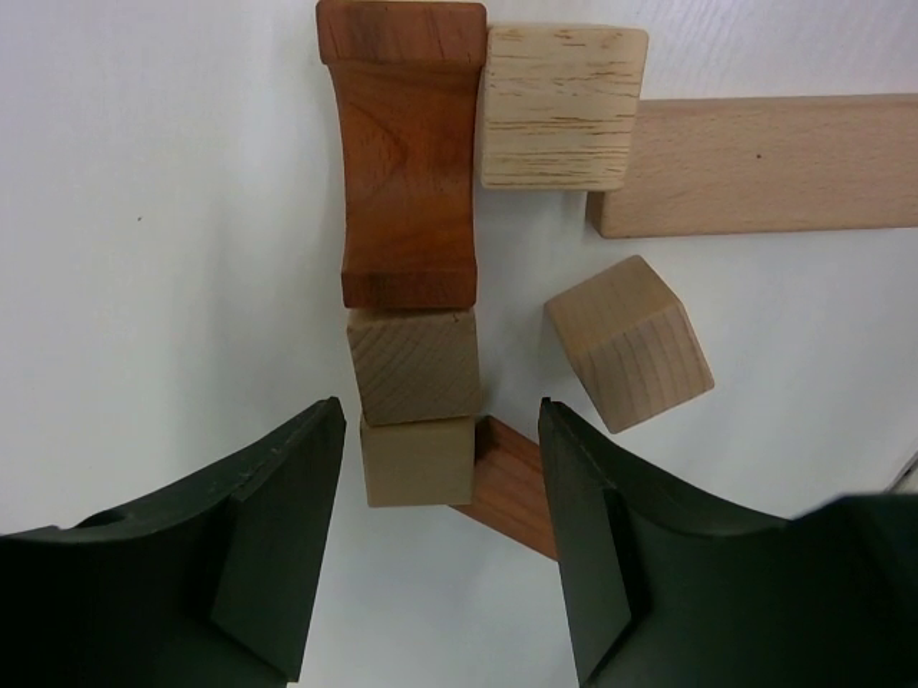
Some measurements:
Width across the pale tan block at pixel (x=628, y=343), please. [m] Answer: 0.029 m.
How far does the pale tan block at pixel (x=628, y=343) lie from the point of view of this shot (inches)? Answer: 5.3 in.
